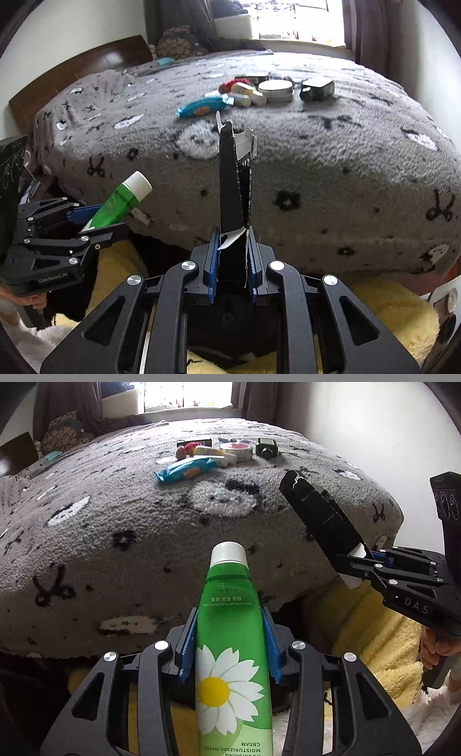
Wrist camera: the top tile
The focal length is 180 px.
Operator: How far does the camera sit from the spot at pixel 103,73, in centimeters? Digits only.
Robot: 73.0
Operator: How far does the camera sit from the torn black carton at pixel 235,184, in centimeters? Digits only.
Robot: 11.0
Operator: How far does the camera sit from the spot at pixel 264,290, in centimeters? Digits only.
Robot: 6.4
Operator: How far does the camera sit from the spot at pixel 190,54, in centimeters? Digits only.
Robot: 138.2
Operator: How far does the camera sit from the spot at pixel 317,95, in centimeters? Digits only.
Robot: 25.4
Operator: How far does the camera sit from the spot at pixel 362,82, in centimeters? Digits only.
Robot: 37.9
